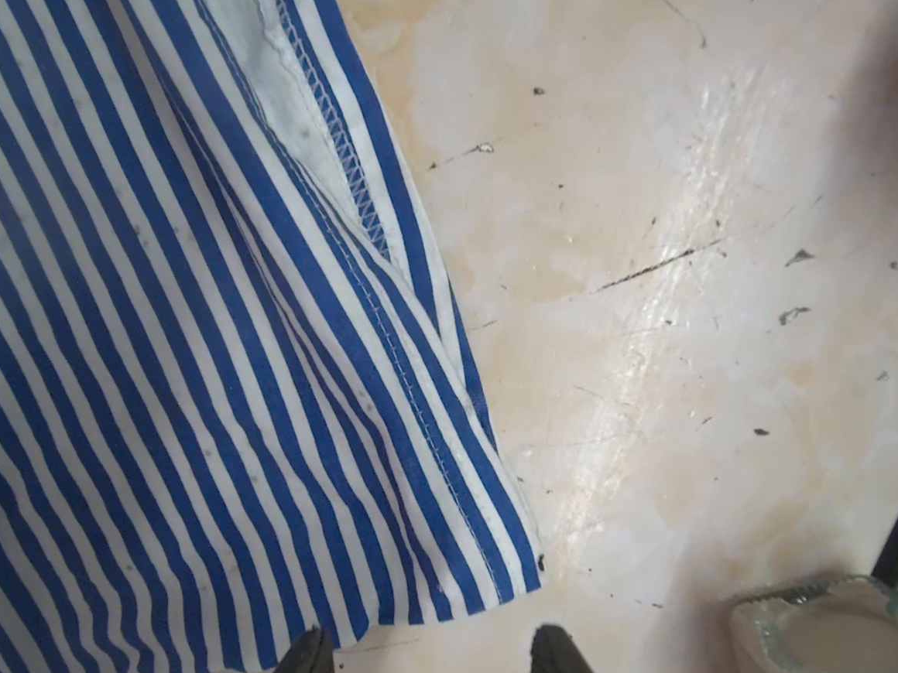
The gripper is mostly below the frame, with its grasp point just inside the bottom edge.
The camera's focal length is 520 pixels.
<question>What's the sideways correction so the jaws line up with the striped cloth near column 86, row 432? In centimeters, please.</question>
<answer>Left by 9.5 cm.</answer>
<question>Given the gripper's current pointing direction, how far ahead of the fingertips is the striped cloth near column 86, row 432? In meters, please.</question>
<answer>0.061 m.</answer>
